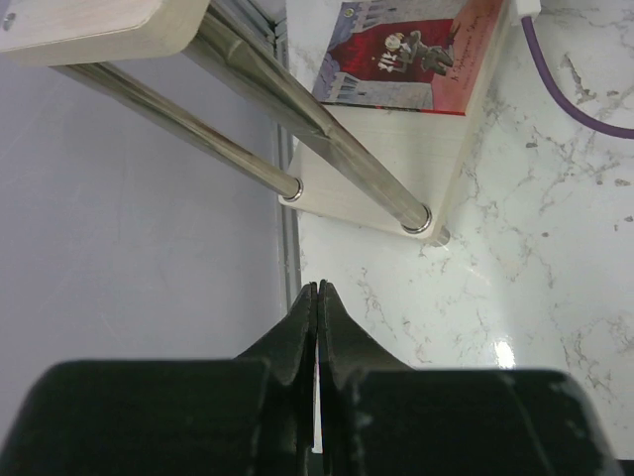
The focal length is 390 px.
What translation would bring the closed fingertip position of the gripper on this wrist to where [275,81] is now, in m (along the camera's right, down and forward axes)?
(-0.021, -0.093, 0.035)

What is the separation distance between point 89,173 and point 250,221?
0.225 m

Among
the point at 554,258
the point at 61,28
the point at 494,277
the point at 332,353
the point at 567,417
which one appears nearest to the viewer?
the point at 567,417

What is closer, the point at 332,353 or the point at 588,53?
the point at 332,353

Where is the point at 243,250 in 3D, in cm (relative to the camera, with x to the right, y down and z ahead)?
(-10.8, 1.5, 52.7)

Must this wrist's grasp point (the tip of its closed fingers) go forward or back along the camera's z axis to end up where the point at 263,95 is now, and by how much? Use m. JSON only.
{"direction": "forward", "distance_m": 0.036}

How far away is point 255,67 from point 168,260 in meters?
0.303

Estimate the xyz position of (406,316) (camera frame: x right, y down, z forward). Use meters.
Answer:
(0.089, 0.082, 0.414)

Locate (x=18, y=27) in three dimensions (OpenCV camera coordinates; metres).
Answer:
(-0.170, -0.119, 0.216)

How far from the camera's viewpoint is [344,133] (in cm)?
23.3

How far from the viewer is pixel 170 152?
46.3 centimetres

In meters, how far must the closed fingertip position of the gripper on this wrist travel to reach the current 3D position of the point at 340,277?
0.323

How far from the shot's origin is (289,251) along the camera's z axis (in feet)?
1.791

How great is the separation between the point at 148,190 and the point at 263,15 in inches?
17.71

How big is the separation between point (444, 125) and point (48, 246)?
370 millimetres

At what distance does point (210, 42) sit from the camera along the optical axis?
0.504 ft

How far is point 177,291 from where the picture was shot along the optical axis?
0.423 meters

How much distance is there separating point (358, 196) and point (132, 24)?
0.971 ft

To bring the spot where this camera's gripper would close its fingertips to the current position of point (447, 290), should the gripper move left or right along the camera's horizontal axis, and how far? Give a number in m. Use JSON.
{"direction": "right", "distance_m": 0.129}

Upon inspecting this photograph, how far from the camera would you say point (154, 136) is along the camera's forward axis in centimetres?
44.8

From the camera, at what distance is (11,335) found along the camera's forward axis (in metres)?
0.286

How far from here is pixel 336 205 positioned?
42.1 cm

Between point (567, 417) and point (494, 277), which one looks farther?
point (494, 277)

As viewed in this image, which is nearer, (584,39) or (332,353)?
(332,353)

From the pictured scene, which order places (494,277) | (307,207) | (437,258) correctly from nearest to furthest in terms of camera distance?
(494,277) → (437,258) → (307,207)

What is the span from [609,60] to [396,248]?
273mm

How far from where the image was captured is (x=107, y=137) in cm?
39.6
